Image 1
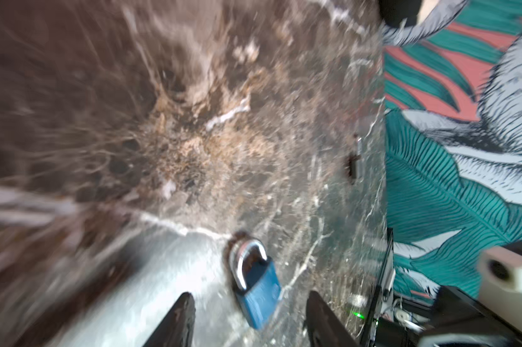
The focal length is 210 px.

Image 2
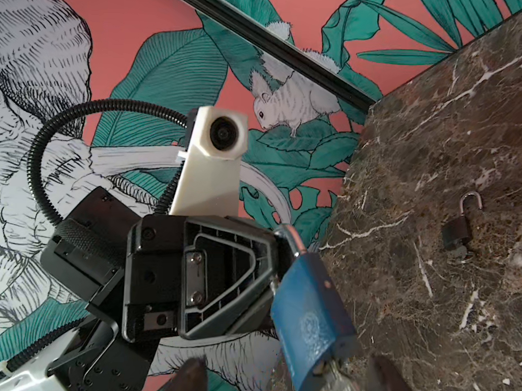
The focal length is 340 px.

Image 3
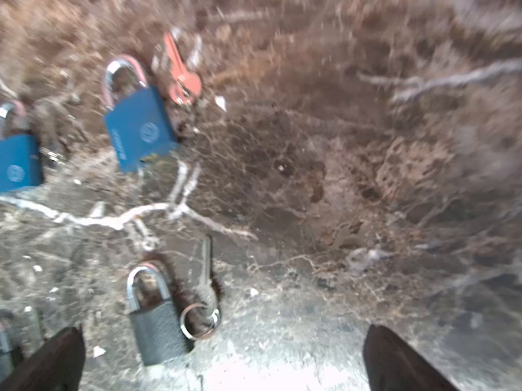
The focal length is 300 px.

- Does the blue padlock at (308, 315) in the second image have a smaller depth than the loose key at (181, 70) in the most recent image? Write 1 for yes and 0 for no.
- 1
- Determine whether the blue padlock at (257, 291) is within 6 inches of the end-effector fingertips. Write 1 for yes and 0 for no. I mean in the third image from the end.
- 1
